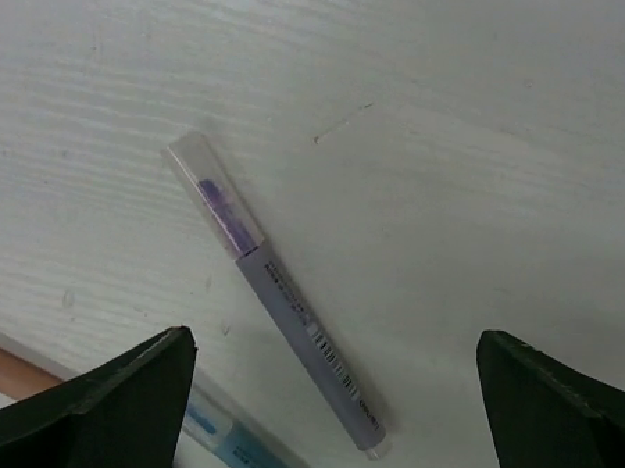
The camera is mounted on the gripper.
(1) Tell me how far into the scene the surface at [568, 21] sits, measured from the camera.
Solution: Roughly 15.5cm from the viewpoint.
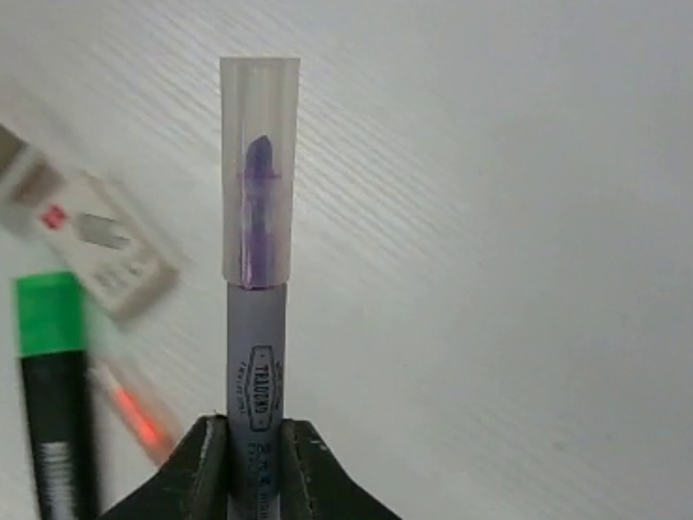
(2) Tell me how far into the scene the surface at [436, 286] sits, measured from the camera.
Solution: Roughly 29.2cm from the viewpoint.
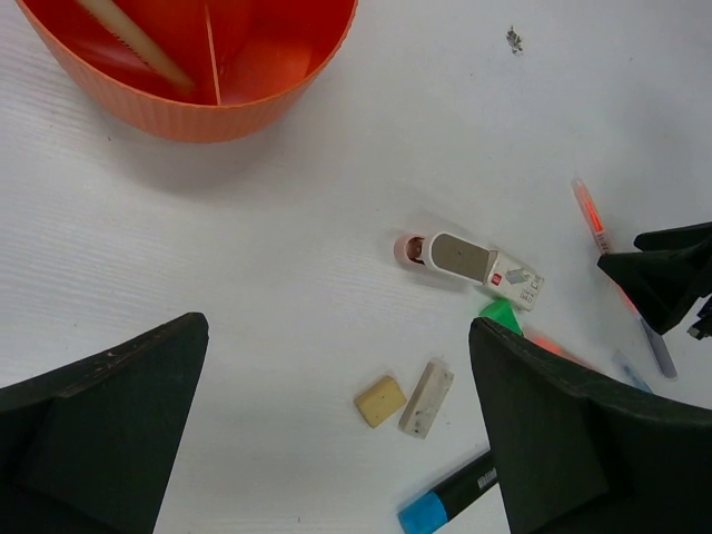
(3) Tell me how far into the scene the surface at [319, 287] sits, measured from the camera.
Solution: Roughly 29.9cm from the viewpoint.
